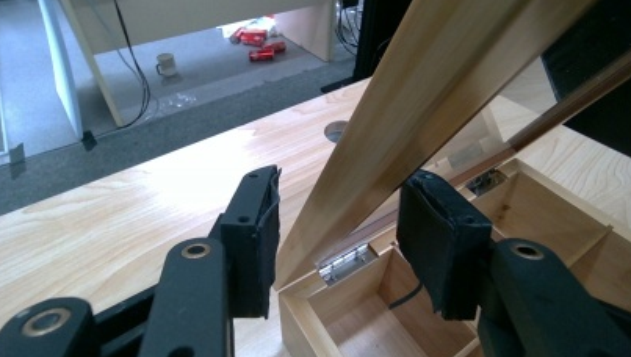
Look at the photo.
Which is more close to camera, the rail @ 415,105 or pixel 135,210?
the rail @ 415,105
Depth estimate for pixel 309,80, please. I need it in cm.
183.1 cm
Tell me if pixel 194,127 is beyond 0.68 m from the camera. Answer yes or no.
yes
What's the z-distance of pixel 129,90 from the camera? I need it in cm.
169.5 cm
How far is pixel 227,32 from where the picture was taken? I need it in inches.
88.4 in
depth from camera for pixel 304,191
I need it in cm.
35.4 cm
